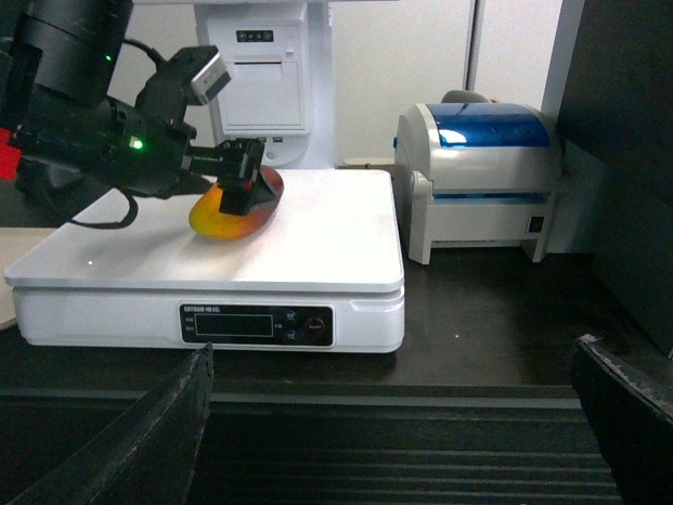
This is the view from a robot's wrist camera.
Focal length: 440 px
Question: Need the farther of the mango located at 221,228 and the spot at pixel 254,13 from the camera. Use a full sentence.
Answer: Of the mango located at 221,228 and the spot at pixel 254,13, the one farther from the camera is the spot at pixel 254,13.

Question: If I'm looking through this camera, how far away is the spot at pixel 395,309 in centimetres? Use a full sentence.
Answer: As far as I can tell, the spot at pixel 395,309 is 37.6 centimeters from the camera.

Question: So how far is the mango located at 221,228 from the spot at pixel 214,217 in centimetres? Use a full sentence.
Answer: The estimated distance from the spot at pixel 214,217 to the mango located at 221,228 is 1.2 centimeters.

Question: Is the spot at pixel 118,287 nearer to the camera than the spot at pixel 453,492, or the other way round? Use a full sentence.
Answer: Measured from the camera, the closer of the spot at pixel 453,492 and the spot at pixel 118,287 is the spot at pixel 118,287.

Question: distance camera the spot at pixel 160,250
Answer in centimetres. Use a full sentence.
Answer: The spot at pixel 160,250 appears at a camera distance of 41.5 centimeters.

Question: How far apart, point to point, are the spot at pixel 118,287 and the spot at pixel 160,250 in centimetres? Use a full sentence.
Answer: The straight-line distance between the spot at pixel 118,287 and the spot at pixel 160,250 is 5.3 centimeters.

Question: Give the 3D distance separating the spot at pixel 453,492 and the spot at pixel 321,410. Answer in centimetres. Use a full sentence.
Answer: In the real scene, the spot at pixel 453,492 and the spot at pixel 321,410 are separated by 17.4 centimeters, point to point.

